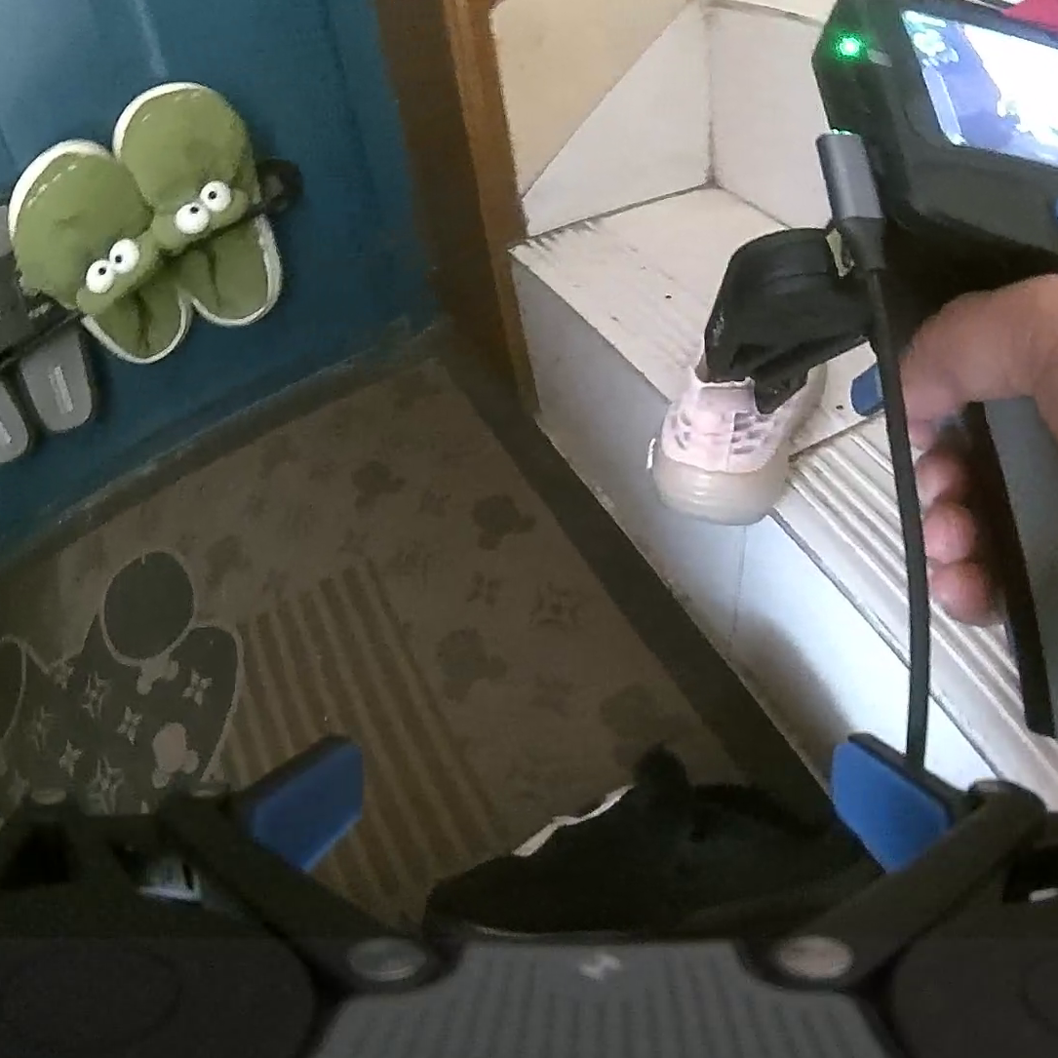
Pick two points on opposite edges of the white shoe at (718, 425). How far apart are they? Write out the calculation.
Physical span ≈ 5.9 cm
Endpoints: (670, 406), (789, 455)
Span in the image = sqrt((789 - 670)^2 + (455 - 406)^2) = 129 px
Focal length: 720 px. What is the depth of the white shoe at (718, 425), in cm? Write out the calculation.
Depth = focal length * physical span / span in the image = 720 * 5.9 / 129 = 32.9 cm
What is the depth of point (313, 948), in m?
0.060
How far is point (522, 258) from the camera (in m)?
0.503
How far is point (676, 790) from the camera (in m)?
0.329
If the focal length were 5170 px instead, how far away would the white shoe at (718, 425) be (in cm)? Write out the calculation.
Depth = focal length * physical span / span in the image = 5170 * 5.9 / 129 = 236.5 cm
